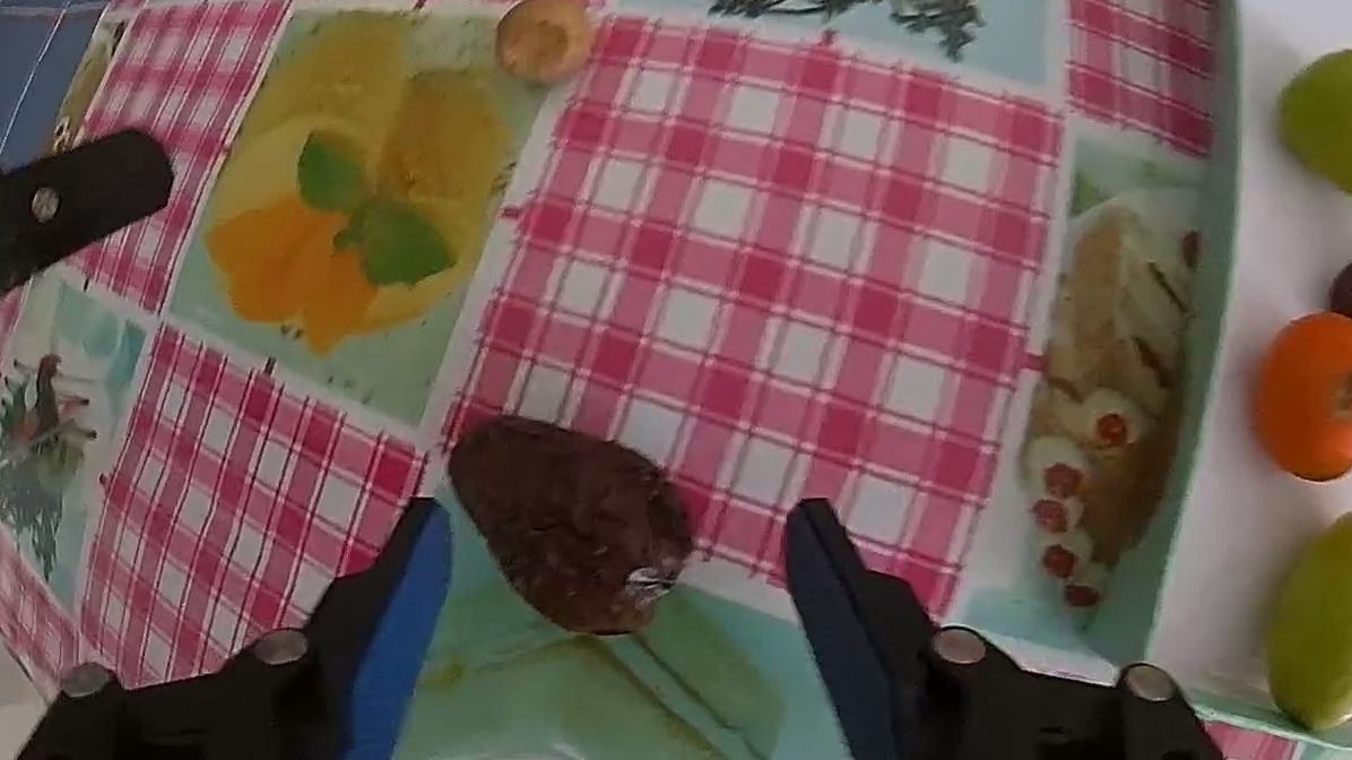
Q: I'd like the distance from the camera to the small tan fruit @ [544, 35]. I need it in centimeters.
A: Approx. 15.4 centimetres.
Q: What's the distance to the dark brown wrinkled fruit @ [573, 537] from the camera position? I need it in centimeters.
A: Approx. 11.8 centimetres.
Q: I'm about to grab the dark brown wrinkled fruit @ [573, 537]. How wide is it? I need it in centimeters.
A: Approx. 3.4 centimetres.
